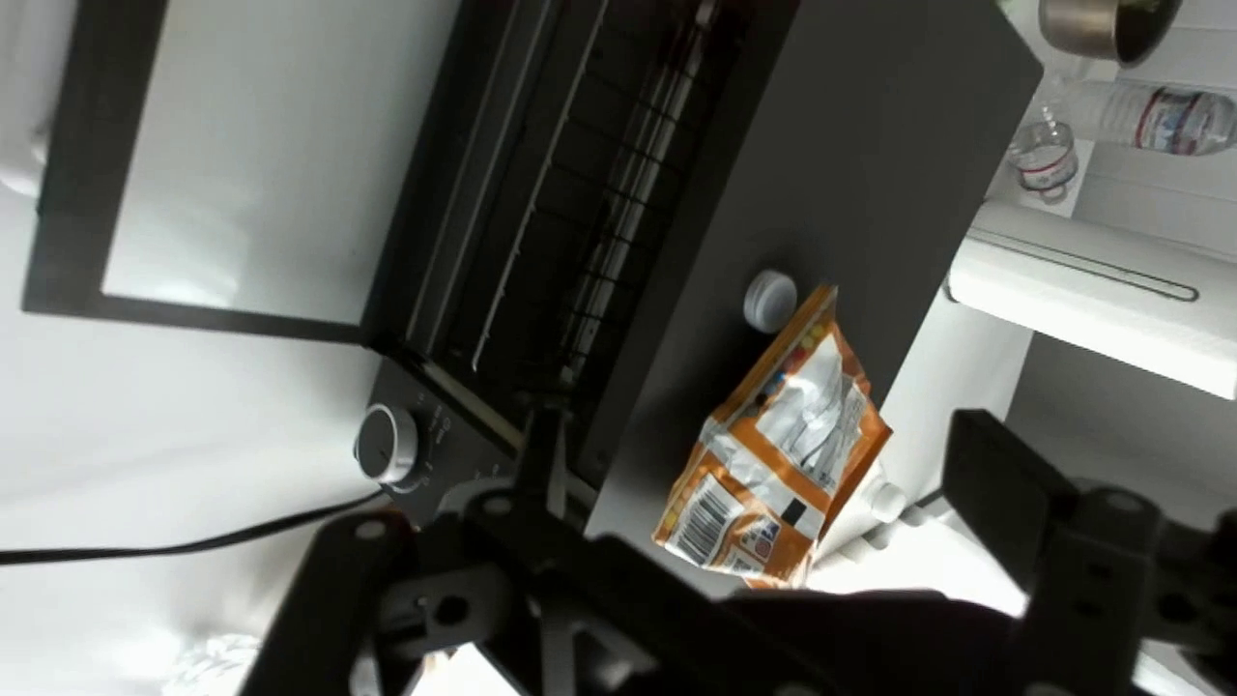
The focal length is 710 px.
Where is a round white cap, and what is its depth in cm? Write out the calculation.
Location: (769, 300)
Edges: (756, 329), (784, 274)
Size in the image = sqrt((784 - 756)^2 + (329 - 274)^2) = 62 px
Physical size: about 2.8 cm
Depth = focal length * physical size / size in the image = 710 * 2.8 / 62 = 32.1 cm
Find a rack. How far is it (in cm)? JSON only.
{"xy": [618, 194], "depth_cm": 39.8}
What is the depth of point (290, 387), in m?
0.382
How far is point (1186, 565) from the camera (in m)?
0.111
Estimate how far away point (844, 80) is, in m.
0.301
